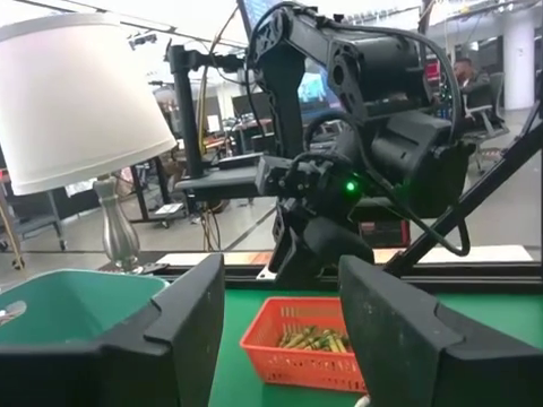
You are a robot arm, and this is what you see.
Question: distance from camera to the orange tray near (318, 369) (m)? Number only.
Answer: 0.396

Question: Which way, and how far, should the hand shift sideways to be centered on the orange tray near (318, 369) (m)? Number only. Use signs: + is right.
Answer: 0.063

Question: My hand camera: how far up or down to the orange tray near (318, 369) from my aim (m)? Number only. Positive means up.
Answer: -0.245

